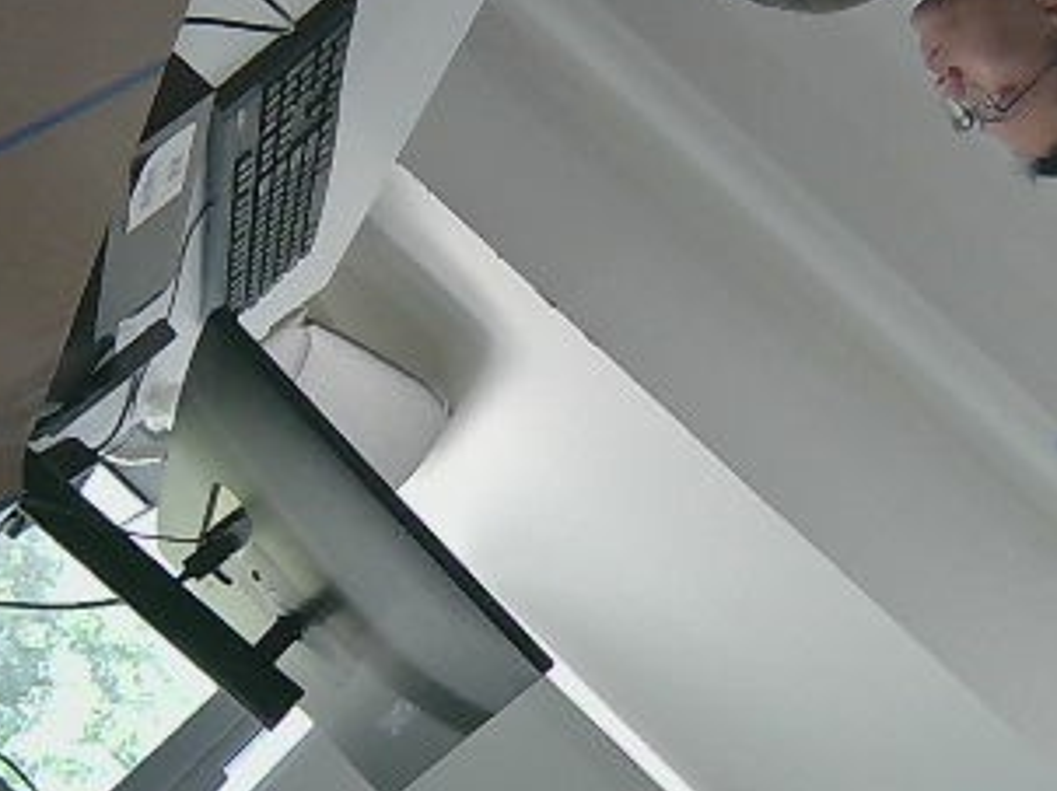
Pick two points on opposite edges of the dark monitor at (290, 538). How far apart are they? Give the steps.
True size ≈ 30.6 cm
Endpoints: (176, 416), (467, 728)
Size in pixels = sqrt((467 - 176)^2 + (728 - 416)^2) = 427 px
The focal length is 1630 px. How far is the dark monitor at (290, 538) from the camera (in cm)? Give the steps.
Distance from the camera = focal length * true size / size in pixels = 1630 * 30.6 / 427 = 116.8 cm
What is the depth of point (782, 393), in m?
2.48
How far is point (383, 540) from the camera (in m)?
1.06
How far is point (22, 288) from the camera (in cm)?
84.9
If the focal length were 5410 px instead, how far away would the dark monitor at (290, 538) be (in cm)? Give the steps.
Distance from the camera = focal length * true size / size in pixels = 5410 * 30.6 / 427 = 387.7 cm
